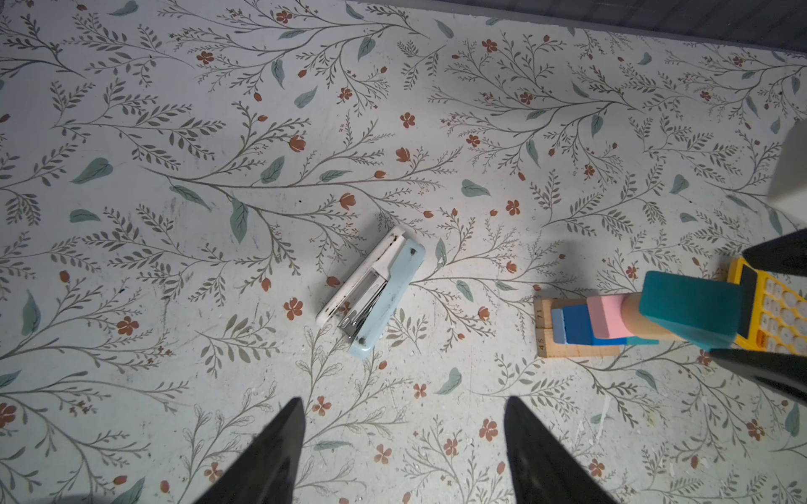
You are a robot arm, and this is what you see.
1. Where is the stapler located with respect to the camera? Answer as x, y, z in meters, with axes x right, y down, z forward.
-0.029, 0.034, 0.232
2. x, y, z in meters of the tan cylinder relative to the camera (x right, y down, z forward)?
0.164, 0.049, 0.193
